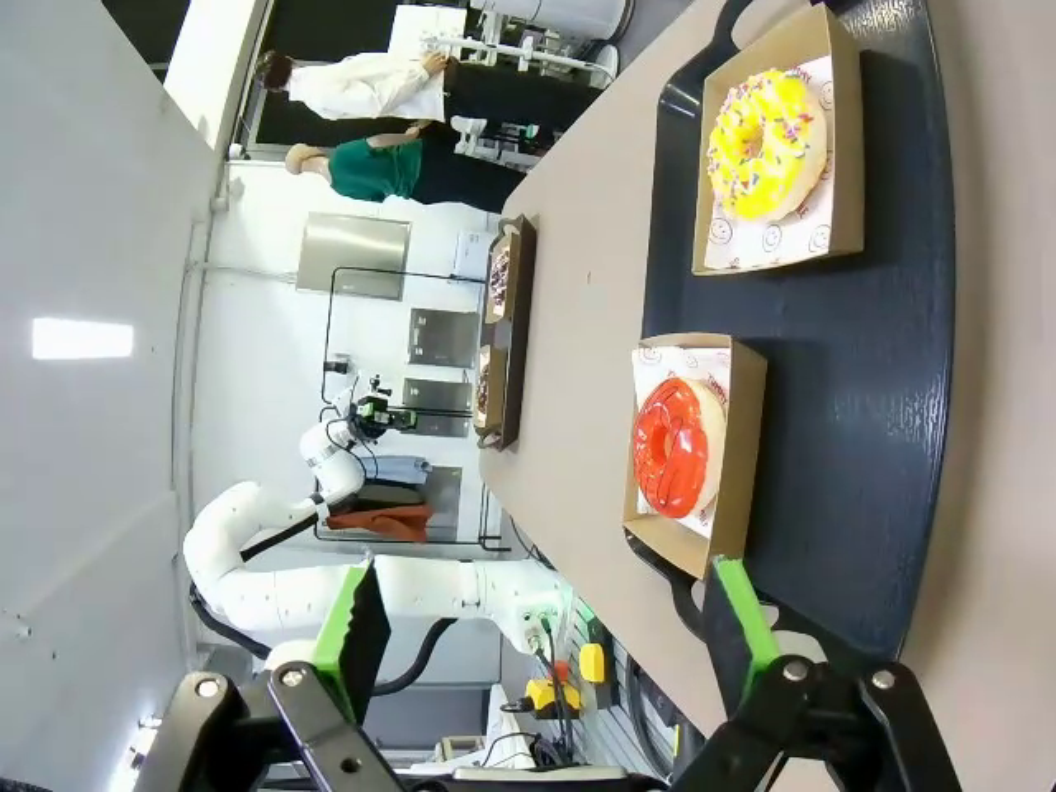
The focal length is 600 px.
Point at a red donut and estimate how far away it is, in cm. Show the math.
Pixel: (680, 424)
Opposite edges: (671, 517), (683, 380)
Apparent size = √((683 − 671)² + (517 − 380)²) = 138 px
Actual size ≈ 8.9 cm
Distance = focal length × actual size ÷ apparent size = 600 × 8.9 ÷ 138 = 38.7 cm
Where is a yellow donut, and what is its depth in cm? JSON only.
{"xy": [768, 136], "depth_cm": 28.7}
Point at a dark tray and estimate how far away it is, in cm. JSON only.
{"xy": [852, 330], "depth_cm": 27.1}
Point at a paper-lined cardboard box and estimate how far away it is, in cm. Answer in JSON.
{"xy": [812, 33], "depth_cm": 25.6}
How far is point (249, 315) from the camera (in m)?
4.011
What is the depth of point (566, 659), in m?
1.018
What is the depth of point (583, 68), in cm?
300.2
